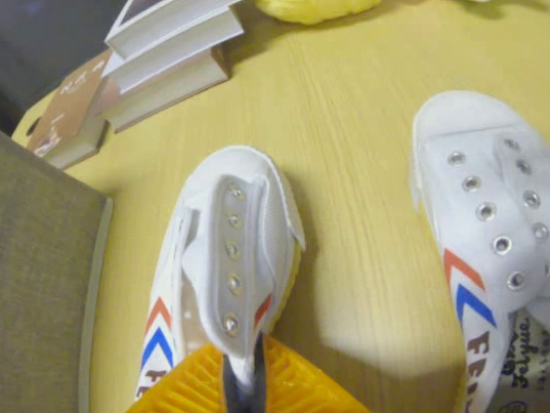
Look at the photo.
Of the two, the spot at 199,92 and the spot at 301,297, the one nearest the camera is the spot at 301,297.
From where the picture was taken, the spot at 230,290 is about 125 mm away.
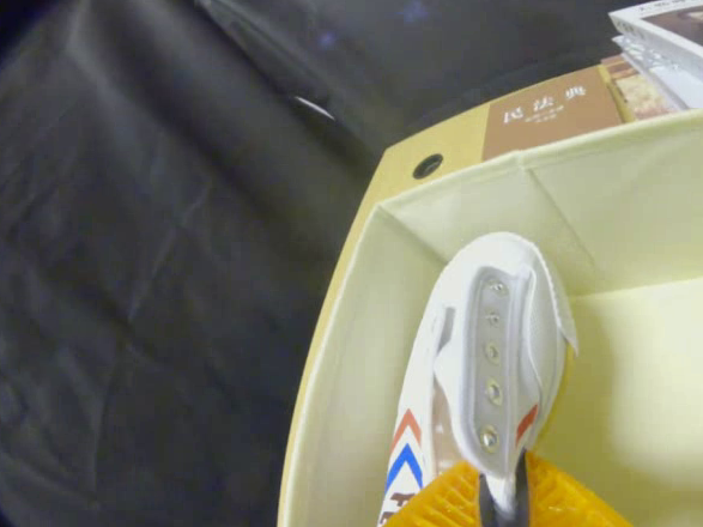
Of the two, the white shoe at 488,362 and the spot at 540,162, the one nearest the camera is the white shoe at 488,362.
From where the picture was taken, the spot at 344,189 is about 888 mm away.
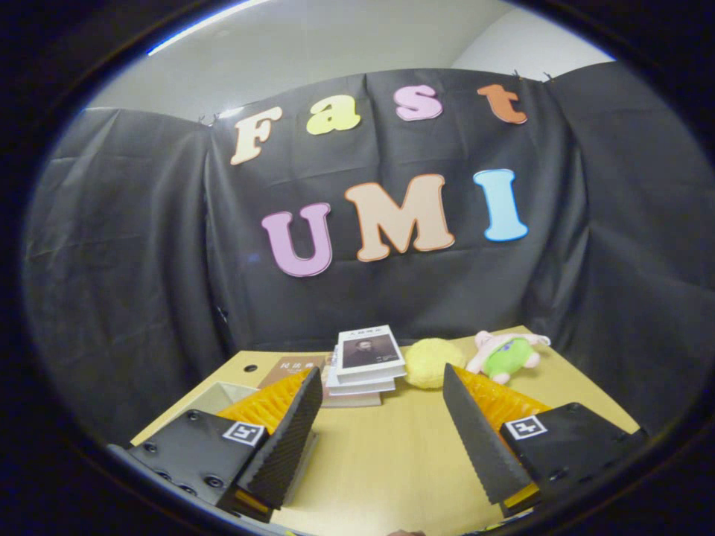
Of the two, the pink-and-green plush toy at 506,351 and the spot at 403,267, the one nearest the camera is the pink-and-green plush toy at 506,351.
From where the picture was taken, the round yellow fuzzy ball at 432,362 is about 517 mm away.
